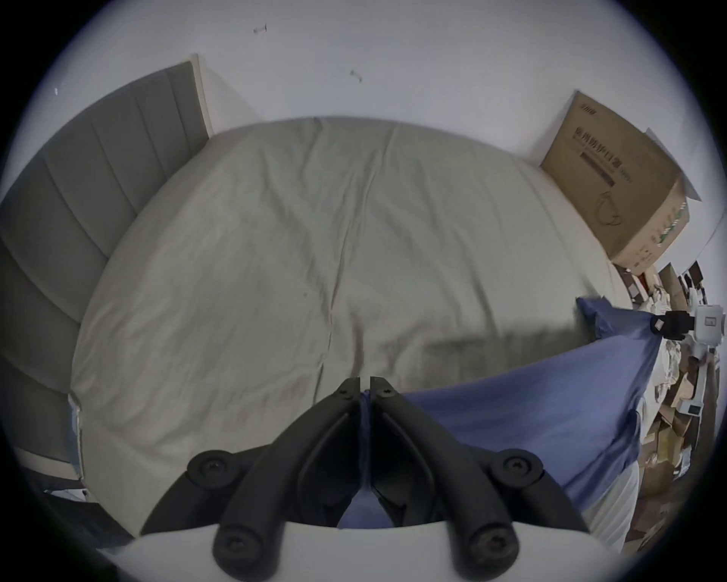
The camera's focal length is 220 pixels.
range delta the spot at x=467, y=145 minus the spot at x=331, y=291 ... 33.3 cm
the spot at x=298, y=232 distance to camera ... 29.9 cm
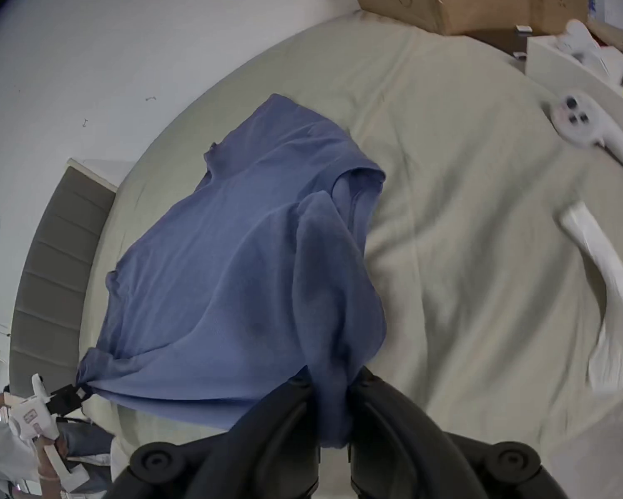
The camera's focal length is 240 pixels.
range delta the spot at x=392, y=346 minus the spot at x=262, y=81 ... -34.4 cm
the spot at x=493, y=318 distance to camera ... 12.5 cm
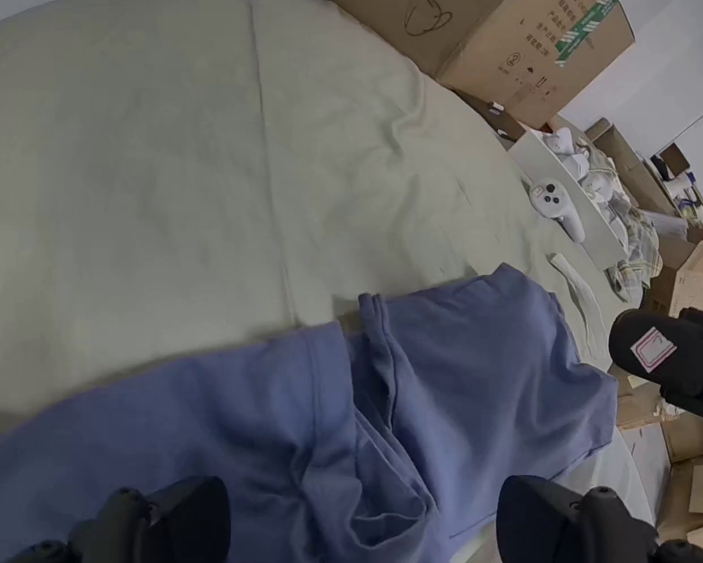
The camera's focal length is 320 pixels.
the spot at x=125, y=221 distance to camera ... 16.5 cm
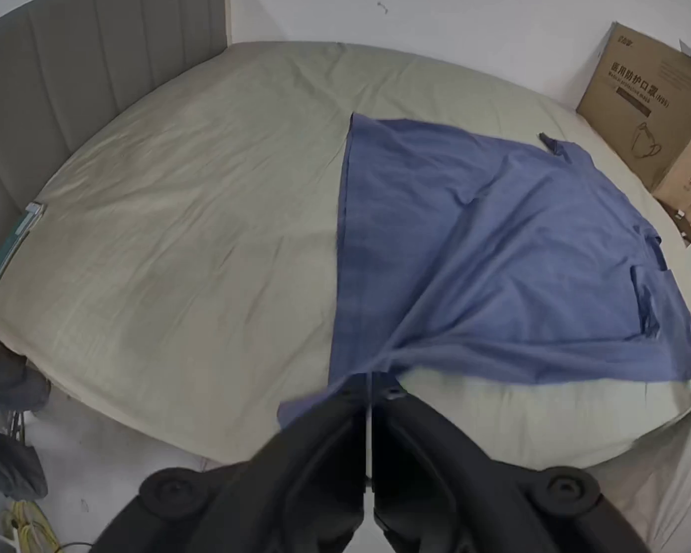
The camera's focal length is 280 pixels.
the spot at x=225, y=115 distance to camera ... 41.0 cm
